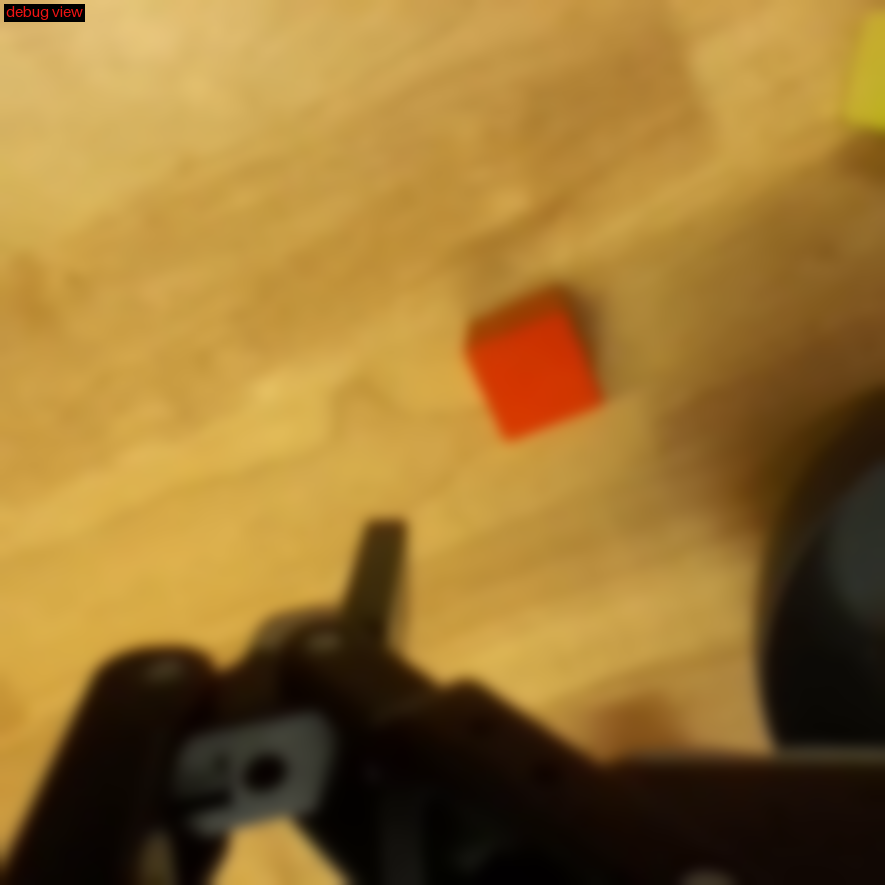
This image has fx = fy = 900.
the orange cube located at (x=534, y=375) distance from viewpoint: 265 millimeters
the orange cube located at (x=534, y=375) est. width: 33 millimeters
